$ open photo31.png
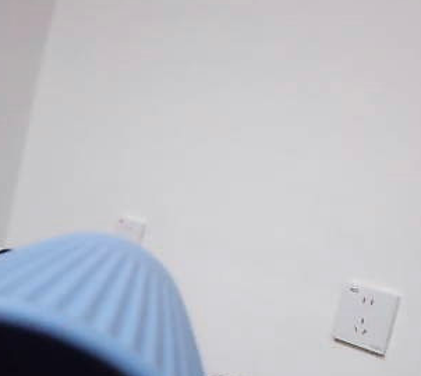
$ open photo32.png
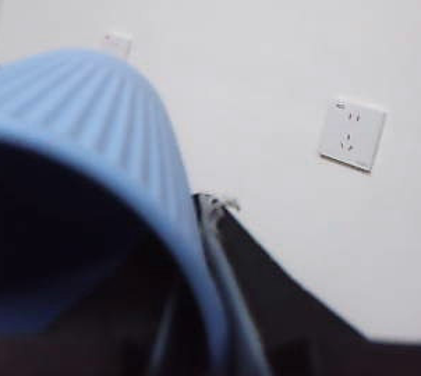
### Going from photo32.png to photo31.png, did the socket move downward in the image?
yes

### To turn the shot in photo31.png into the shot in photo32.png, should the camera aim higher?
no

